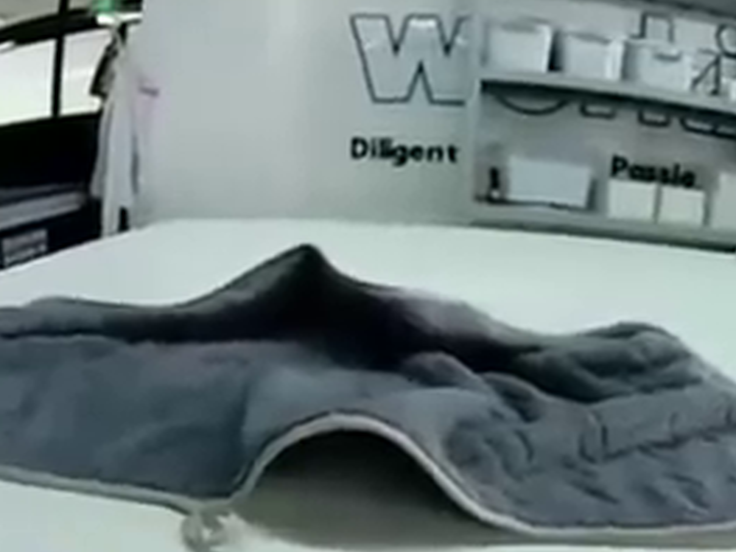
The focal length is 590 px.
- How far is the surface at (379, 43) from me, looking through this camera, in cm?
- Roughly 284.9 cm
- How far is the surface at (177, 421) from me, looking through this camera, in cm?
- Roughly 31.3 cm
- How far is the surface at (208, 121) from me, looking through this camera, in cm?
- Roughly 285.3 cm
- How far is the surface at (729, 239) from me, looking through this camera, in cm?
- Roughly 232.0 cm
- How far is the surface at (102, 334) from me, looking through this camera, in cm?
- Roughly 43.7 cm
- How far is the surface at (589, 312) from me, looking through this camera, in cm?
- Roughly 60.4 cm
